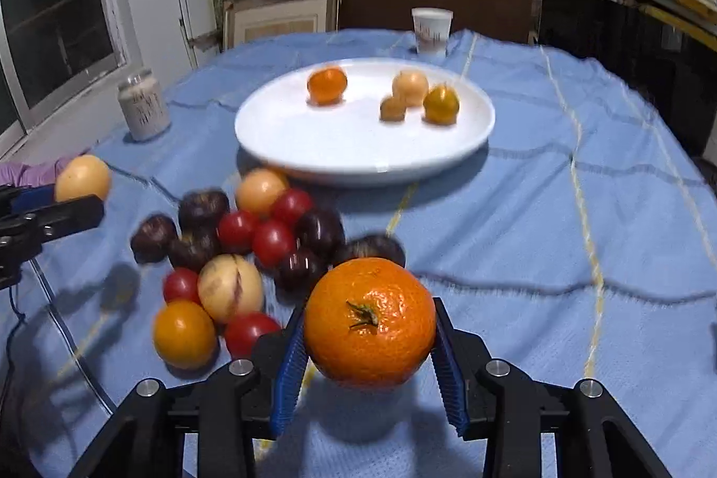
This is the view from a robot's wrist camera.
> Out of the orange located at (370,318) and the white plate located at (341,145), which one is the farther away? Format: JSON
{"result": "white plate"}
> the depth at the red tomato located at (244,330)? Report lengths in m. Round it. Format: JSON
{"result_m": 0.15}
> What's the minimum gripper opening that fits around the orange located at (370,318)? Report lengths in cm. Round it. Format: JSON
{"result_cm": 4}
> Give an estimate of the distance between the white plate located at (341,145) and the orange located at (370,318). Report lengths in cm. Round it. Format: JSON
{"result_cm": 23}
